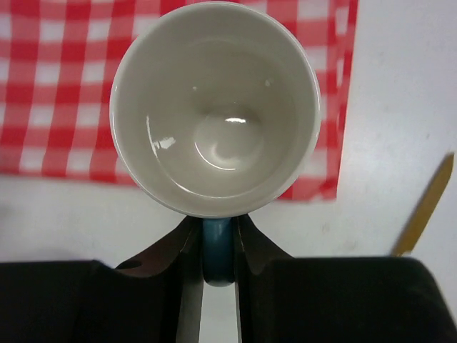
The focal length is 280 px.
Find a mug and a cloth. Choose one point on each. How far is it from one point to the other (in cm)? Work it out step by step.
Mug: at (215, 121), depth: about 15.3 cm
Cloth: at (62, 48), depth: about 34.3 cm
Gap across the image: about 23.5 cm
Depth gap = 34.3 - 15.3 = 19.0 cm
Straight-line distance = sqrt(gap across the image^2 + depth gap^2) = sqrt(23.5^2 + 19.0^2) = 30.2 cm
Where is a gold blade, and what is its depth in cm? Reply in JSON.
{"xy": [410, 236], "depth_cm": 26.9}
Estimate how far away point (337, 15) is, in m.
0.297
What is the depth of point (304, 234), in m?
0.288
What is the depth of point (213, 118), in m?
0.152
